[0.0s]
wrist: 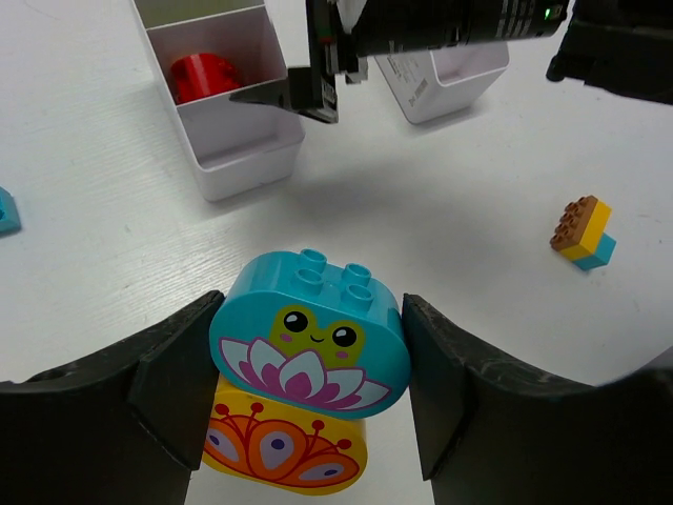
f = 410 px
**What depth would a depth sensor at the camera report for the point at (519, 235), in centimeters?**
45.4 cm

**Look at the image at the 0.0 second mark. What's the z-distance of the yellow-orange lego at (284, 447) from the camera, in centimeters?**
13.9 cm

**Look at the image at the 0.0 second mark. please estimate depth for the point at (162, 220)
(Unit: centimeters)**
37.5 cm

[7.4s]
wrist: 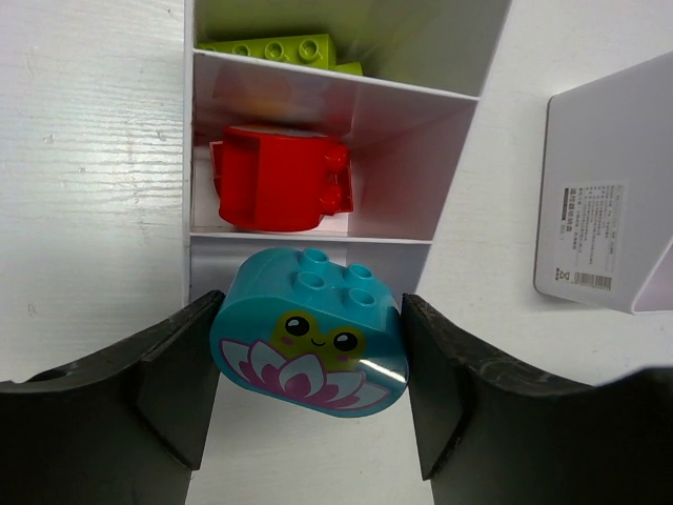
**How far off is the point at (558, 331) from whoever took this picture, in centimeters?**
31.1 cm

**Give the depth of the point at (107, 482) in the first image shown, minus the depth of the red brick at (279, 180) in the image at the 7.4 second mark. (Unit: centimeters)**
-6.4 cm

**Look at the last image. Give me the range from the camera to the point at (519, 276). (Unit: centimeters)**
29.4 cm

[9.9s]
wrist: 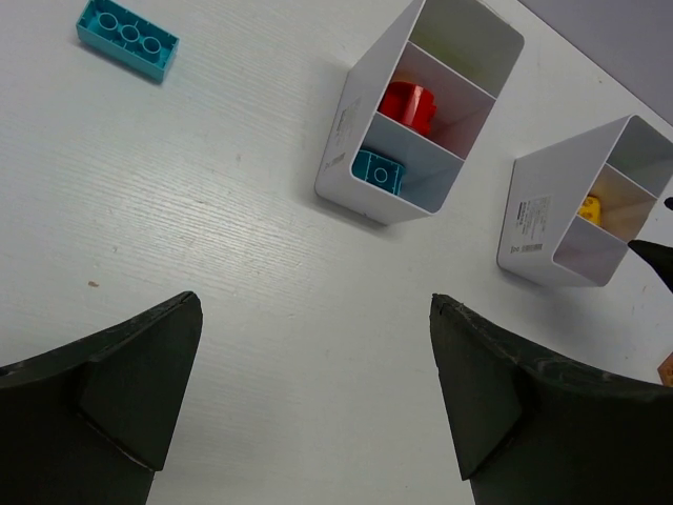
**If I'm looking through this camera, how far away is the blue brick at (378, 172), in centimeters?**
37.2 cm

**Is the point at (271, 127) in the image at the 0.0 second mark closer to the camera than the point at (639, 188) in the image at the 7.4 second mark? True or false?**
false

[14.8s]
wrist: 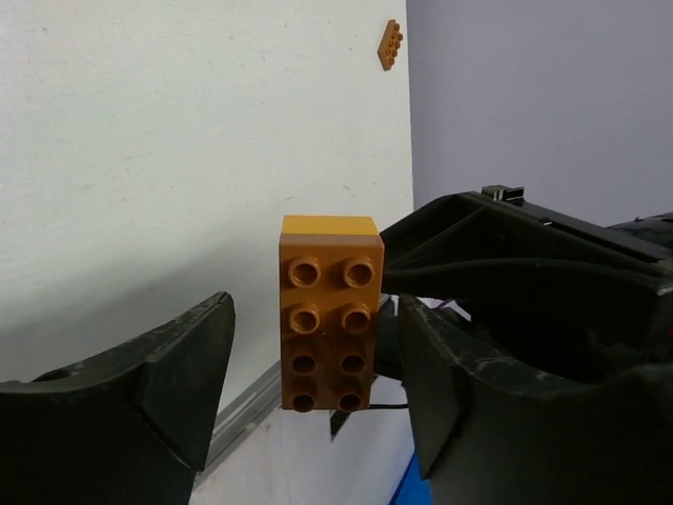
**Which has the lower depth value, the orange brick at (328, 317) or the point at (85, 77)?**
the orange brick at (328, 317)

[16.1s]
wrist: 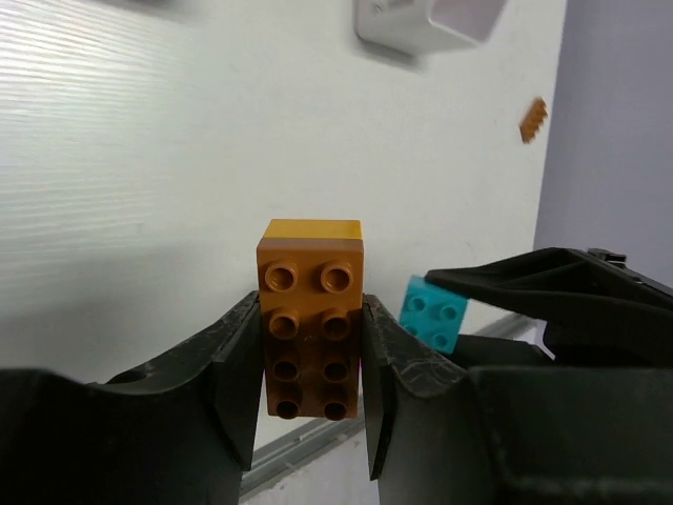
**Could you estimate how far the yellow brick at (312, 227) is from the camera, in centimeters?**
14.2 cm

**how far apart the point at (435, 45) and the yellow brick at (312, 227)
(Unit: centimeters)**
29.2 cm

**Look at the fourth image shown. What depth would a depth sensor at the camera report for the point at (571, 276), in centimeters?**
12.6 cm

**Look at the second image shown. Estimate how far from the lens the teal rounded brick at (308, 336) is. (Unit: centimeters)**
11.4 cm

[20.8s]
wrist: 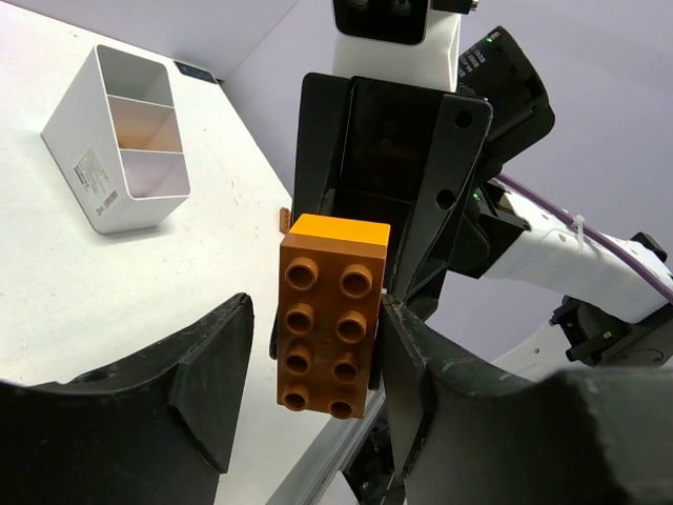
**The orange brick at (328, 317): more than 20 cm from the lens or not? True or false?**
false

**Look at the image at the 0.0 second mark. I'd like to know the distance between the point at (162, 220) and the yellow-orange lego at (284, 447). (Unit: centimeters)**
29.0 cm

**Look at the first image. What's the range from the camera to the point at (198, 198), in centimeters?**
38.8 cm

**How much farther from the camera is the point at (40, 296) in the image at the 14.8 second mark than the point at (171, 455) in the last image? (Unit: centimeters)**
15.0 cm

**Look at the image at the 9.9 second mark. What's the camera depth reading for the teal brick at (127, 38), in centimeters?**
31.8 cm

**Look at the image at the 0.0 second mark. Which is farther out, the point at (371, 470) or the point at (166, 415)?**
the point at (371, 470)

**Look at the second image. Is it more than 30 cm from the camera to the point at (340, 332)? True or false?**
false

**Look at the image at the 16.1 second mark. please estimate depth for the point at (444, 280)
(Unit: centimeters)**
21.7 cm

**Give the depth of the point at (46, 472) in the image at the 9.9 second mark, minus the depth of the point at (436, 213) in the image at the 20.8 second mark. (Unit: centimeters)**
-9.8 cm

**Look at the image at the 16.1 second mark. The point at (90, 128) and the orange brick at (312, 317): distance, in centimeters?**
18.0 cm

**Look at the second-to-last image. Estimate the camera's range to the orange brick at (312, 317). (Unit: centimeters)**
13.2 cm

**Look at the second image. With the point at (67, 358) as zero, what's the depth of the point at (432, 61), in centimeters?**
-4.5 cm

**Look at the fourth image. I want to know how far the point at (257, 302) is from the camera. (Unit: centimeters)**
38.5 cm

